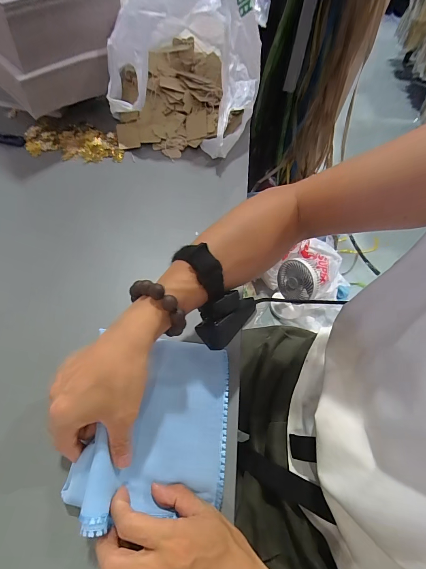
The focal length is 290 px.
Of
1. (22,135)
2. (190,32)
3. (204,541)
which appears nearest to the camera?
(204,541)

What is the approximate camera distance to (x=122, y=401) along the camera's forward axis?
0.777 ft

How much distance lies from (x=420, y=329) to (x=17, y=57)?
644 mm

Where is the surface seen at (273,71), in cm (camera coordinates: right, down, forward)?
(19.1, -68.2, 110.5)

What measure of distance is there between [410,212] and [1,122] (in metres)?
0.685

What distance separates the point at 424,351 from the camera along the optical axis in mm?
258

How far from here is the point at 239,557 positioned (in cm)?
22.2

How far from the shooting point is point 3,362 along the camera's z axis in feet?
1.248

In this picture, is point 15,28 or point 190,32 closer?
point 15,28

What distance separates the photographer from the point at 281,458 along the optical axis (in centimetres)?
39.6

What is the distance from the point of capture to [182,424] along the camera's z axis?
291 millimetres

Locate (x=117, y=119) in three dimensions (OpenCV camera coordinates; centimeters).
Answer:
(-18.8, -30.6, 60.9)

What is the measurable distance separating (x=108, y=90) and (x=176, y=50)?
18.2 centimetres

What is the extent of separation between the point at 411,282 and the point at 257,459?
0.319 meters

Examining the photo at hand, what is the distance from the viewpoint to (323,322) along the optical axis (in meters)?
1.186

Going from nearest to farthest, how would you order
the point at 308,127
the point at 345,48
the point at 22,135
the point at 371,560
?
the point at 371,560 → the point at 22,135 → the point at 345,48 → the point at 308,127

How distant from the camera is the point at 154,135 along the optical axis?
577mm

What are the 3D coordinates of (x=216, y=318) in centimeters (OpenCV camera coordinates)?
(0.2, 3.8, 29.2)

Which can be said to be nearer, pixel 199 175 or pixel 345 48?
pixel 199 175

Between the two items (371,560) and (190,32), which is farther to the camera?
(190,32)

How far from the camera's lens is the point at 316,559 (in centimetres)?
34.2

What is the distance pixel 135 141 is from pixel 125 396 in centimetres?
49.6

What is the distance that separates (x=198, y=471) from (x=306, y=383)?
23.7 cm
